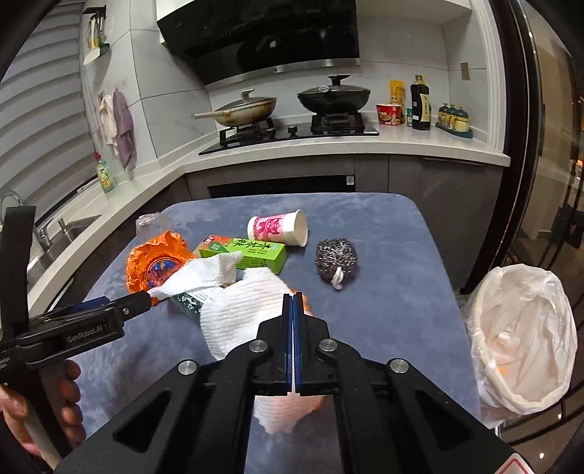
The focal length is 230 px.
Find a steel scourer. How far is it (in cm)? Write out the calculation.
Pixel: (336, 257)
Edges: (336, 238), (336, 289)
Size in pixels = 289 − 238 = 51 px
Real size ≈ 6.7 cm
Distance from the camera = focal length × real size ÷ size in pixels = 230 × 6.7 ÷ 51 = 30.2 cm
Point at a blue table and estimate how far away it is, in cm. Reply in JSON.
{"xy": [394, 310], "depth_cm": 25.2}
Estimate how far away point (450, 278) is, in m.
0.925
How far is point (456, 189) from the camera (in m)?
0.665
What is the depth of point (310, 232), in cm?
40.5
